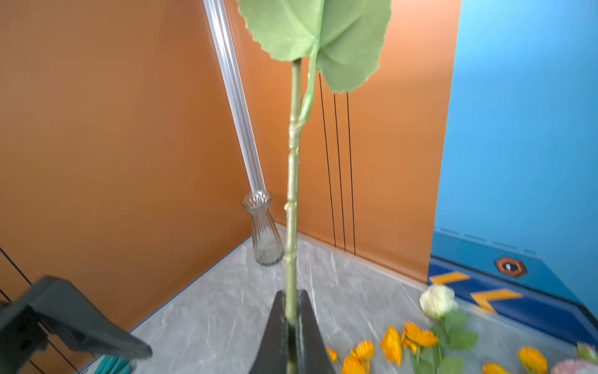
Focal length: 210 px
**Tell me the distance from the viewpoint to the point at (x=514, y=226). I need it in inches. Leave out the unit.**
15.6

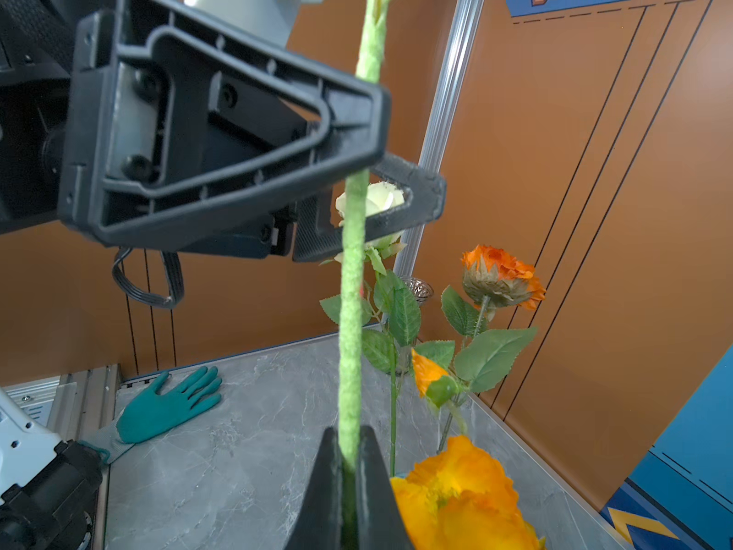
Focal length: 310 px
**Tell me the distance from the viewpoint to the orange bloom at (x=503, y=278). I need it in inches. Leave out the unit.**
13.2

